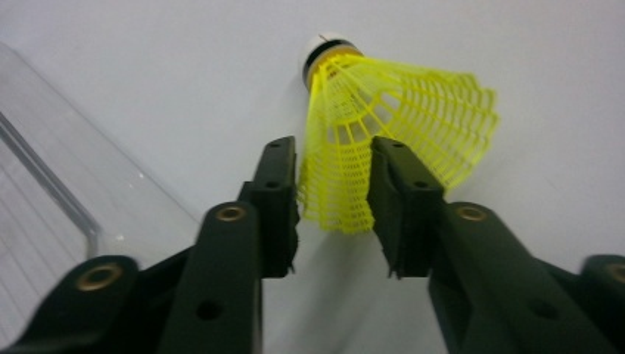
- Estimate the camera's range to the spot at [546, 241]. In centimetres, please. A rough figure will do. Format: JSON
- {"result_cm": 11}
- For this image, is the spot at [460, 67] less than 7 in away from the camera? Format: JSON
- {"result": true}
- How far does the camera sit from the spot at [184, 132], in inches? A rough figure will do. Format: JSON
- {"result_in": 7}
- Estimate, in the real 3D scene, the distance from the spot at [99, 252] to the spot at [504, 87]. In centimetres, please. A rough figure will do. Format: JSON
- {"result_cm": 20}
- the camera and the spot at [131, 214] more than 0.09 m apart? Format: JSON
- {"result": true}
